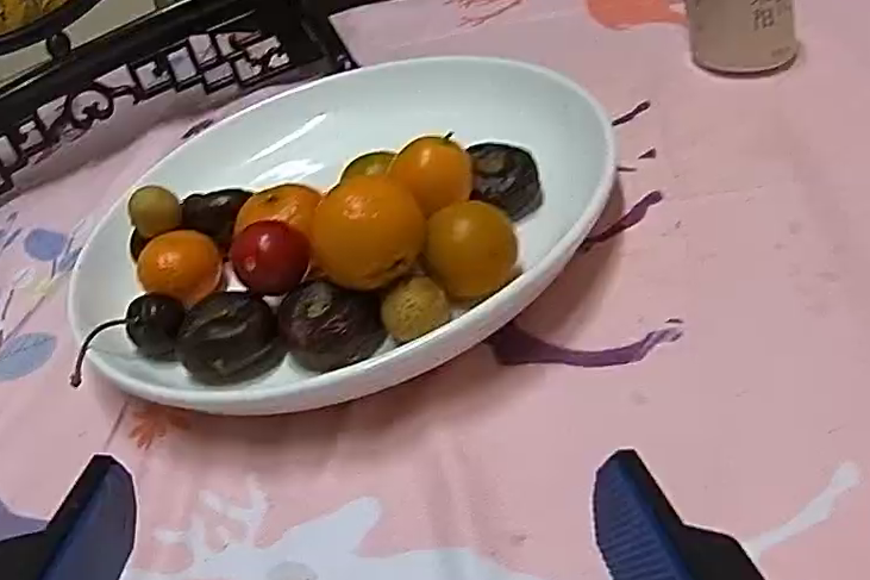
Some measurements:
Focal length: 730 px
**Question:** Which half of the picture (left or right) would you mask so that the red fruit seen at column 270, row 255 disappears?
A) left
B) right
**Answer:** A)

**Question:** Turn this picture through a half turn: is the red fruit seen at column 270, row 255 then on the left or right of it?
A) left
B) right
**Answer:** B)

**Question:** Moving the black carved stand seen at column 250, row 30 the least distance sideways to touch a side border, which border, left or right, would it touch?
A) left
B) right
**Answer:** A)

